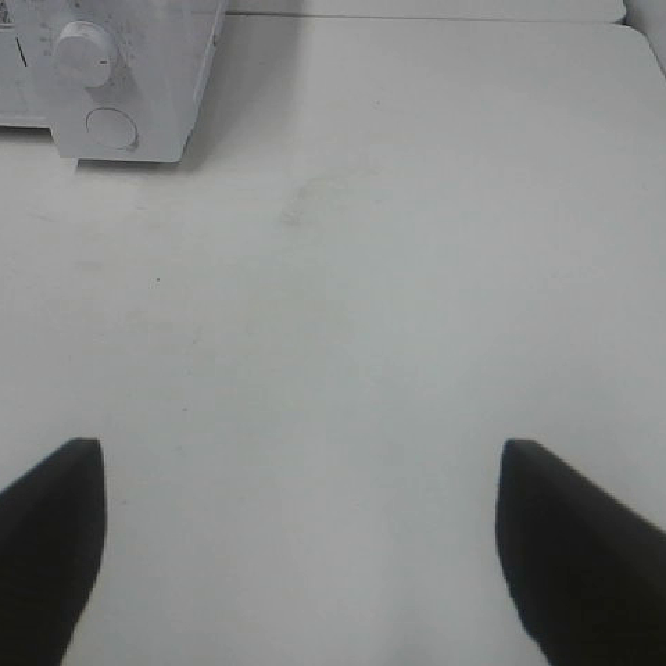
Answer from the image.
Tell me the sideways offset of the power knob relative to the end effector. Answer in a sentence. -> The side offset from the fingertips to the power knob works out to 0.13 m to the left.
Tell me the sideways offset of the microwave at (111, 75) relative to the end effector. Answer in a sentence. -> The side offset from the fingertips to the microwave works out to 0.12 m to the left.
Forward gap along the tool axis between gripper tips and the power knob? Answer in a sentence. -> Looking down the gripper's axis, the fingertips are behind the power knob by 0.36 m.
